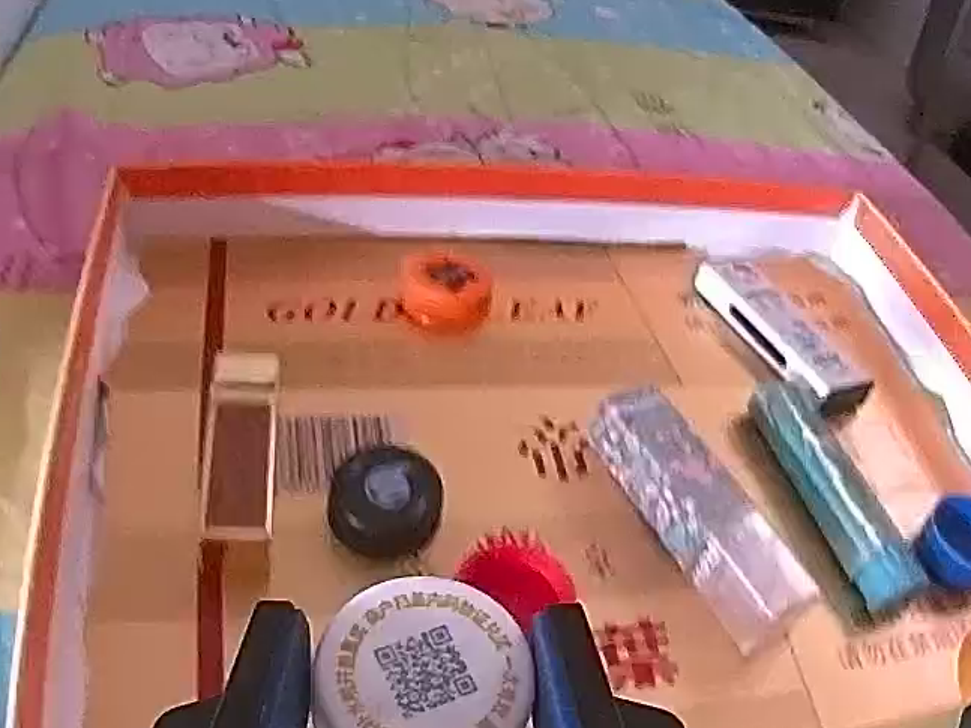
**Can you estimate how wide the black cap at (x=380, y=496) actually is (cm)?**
Close to 2.9 centimetres.

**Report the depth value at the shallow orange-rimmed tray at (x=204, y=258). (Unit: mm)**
It's 327 millimetres away.

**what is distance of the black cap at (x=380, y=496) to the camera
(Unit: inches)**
The depth is 9.3 inches.

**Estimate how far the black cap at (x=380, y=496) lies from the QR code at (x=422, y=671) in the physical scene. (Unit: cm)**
About 11.9 centimetres apart.

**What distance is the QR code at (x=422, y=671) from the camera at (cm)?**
It's roughly 11.7 centimetres from the lens.

